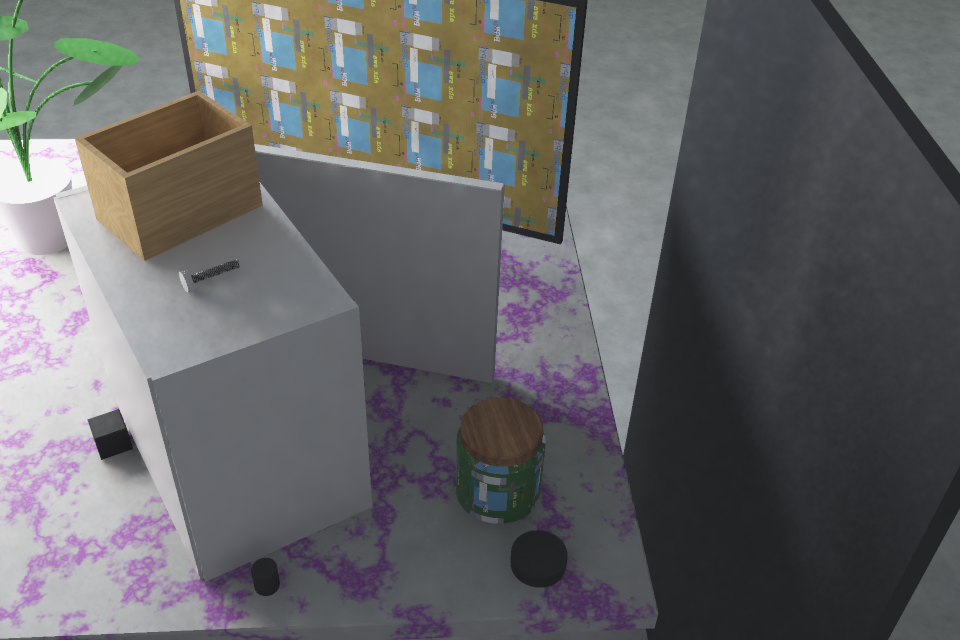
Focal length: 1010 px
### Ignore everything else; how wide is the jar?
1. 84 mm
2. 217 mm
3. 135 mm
1. 84 mm

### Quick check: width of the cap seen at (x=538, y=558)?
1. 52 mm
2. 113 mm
1. 52 mm

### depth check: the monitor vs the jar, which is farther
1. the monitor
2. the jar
1. the monitor

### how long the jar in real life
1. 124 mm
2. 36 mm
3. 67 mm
1. 124 mm

